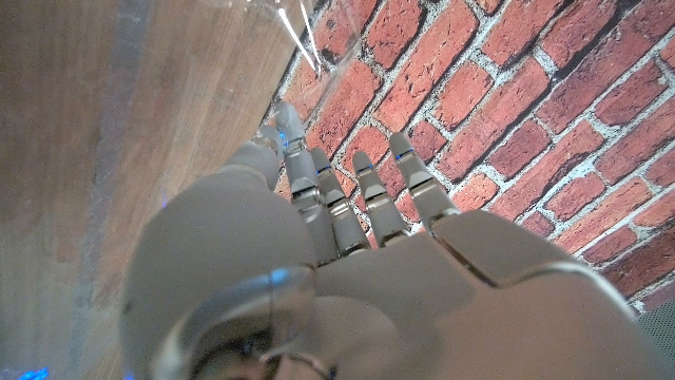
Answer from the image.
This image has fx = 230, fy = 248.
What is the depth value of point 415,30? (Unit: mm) 339
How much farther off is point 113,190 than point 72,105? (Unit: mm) 62
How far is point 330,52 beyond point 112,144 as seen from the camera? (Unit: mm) 200
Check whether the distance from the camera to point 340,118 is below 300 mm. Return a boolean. false
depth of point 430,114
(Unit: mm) 378
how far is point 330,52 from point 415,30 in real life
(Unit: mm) 125
